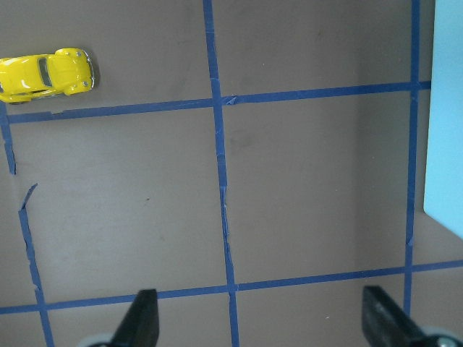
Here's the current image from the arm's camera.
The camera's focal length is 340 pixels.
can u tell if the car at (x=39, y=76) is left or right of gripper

left

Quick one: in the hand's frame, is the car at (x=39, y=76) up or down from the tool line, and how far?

up: 5.4 in

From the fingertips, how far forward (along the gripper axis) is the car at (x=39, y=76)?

~8.1 in

